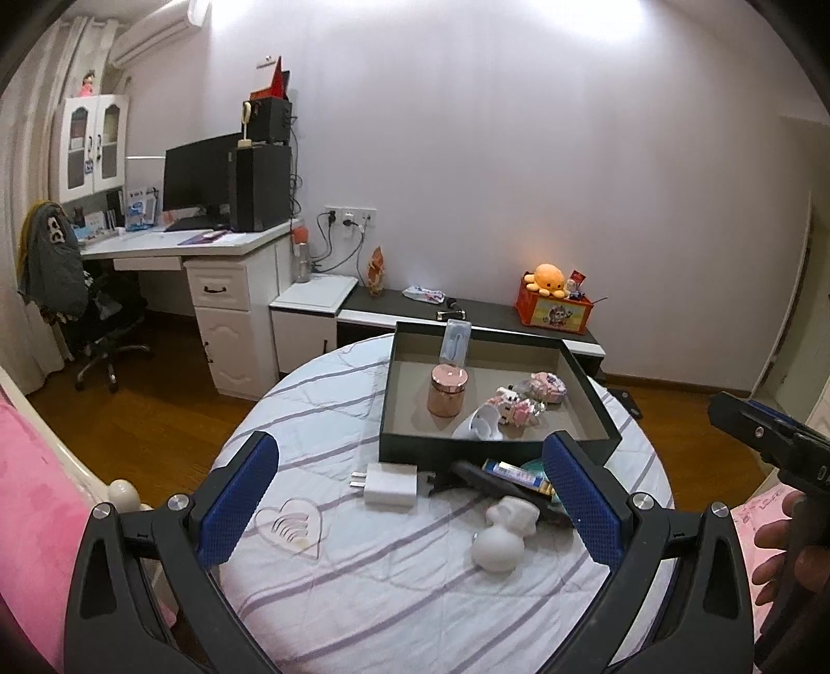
3D distance between the black box at column 269, row 125 and the rose-gold jar at column 445, row 398 (inches): 50
which nearer the black box at column 269, row 125 or the white charger at column 384, row 483: white charger
